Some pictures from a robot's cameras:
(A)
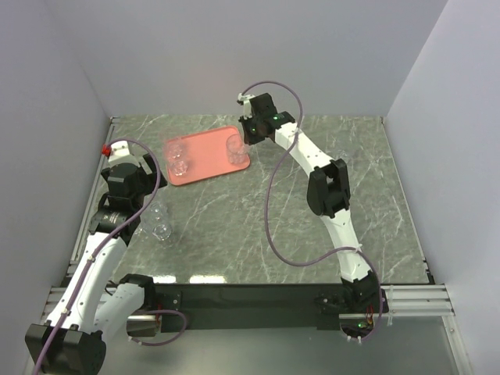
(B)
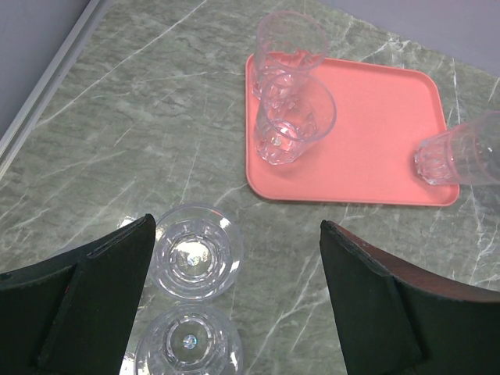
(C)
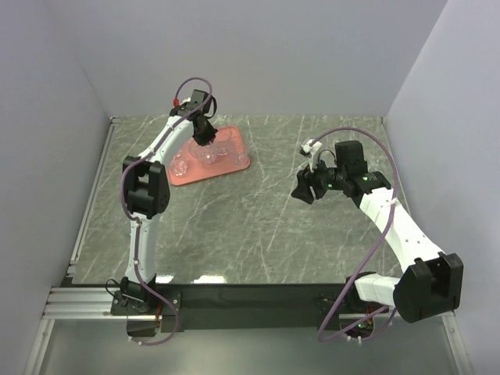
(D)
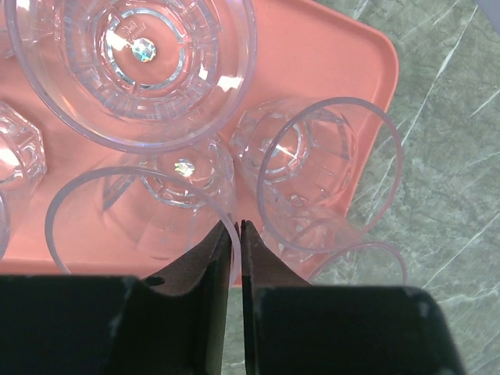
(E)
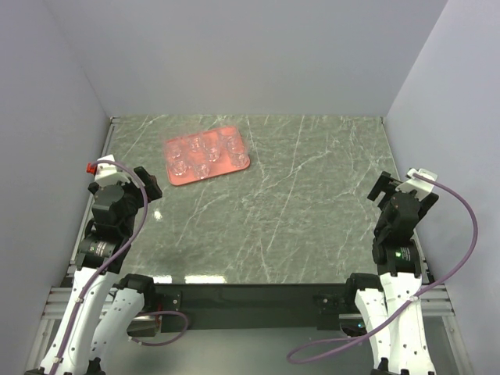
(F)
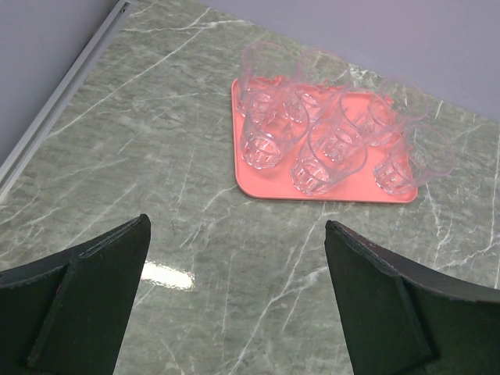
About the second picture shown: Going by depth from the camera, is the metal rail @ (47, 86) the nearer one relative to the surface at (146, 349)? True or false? False.
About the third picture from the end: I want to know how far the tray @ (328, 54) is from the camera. 22.1 cm.
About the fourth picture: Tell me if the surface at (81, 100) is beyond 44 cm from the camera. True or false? False.
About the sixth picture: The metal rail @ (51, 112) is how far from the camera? 42.3 cm.
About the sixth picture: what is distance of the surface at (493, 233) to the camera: 51.9 cm.
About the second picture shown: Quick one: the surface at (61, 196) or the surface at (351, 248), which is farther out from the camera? The surface at (61, 196).
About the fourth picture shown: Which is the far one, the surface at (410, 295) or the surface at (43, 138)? The surface at (43, 138).
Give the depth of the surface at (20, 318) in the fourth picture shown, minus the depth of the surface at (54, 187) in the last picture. -34.2 cm.
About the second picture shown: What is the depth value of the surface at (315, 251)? 37.3 cm.
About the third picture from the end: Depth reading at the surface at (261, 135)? 22.6 cm.
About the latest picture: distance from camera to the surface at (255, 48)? 55.7 cm.
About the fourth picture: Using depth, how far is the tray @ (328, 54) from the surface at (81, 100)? 16.9 cm.
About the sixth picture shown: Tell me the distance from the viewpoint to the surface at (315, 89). 54.5 cm.
